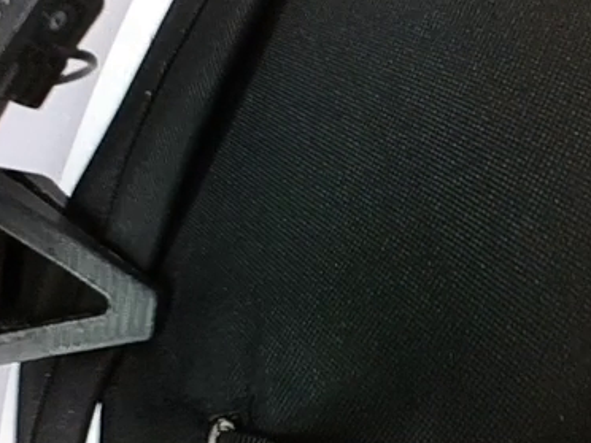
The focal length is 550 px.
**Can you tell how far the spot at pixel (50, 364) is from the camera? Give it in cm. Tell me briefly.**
16.5 centimetres or so.

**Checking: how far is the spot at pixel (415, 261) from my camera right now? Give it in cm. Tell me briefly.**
About 11.0 centimetres from the camera.

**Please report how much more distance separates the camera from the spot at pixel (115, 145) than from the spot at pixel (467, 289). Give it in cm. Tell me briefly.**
Estimated 6.7 centimetres.

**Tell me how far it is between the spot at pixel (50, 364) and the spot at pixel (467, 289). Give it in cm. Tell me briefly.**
I'd say 13.6 centimetres.

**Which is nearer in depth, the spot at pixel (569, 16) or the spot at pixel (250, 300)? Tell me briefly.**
The spot at pixel (569, 16), by the look of it.

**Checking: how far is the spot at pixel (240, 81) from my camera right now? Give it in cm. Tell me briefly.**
The camera is 15.8 centimetres from the spot at pixel (240, 81).

